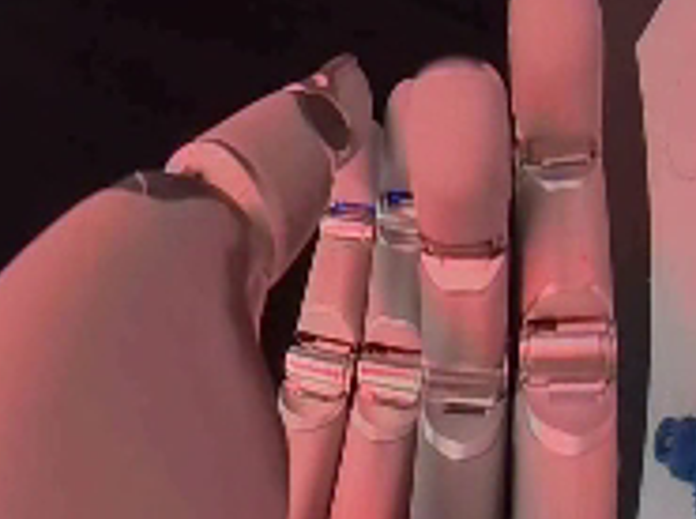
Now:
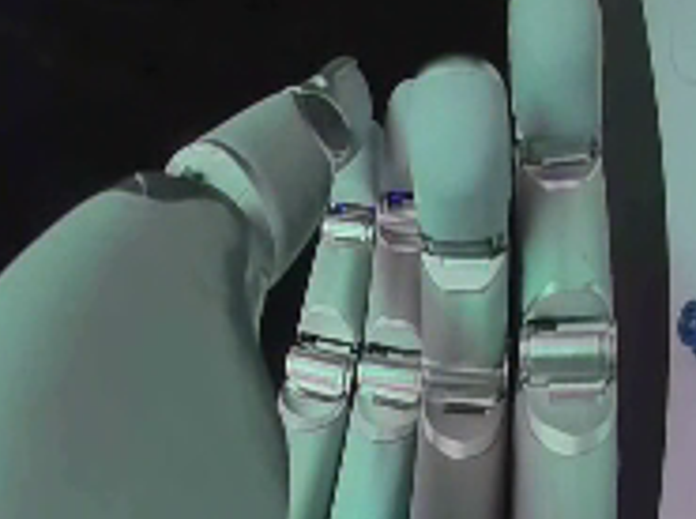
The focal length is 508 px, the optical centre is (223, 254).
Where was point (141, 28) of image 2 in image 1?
[135, 52]
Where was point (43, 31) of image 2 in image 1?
[37, 48]
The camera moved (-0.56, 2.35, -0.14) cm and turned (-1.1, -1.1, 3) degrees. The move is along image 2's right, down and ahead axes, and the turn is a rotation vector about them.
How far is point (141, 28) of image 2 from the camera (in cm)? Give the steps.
In image 1: (135, 52)
Lens distortion: too large to triangulate
Depth ≈ 72.0 cm
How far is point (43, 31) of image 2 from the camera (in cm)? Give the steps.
In image 1: (37, 48)
Lens distortion: too large to triangulate
Depth ≈ 75.6 cm
